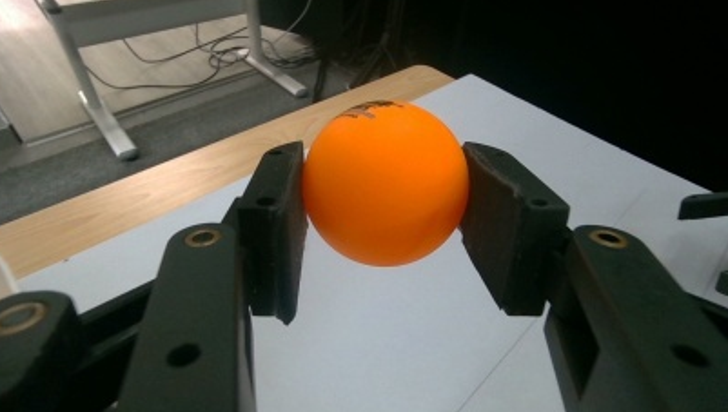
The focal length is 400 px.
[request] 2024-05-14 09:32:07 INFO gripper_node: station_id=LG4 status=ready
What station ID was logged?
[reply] The logged station ID is LG4.
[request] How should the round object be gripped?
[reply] Hold it gently on both sides, as squeezing too hard could dent it or make it slip out.
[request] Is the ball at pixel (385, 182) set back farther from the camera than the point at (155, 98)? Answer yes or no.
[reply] No
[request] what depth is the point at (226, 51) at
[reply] 2.11 metres
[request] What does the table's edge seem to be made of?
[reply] Light-coloured wood or wood laminate.
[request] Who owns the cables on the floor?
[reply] I can't tell who owns them from a photo.
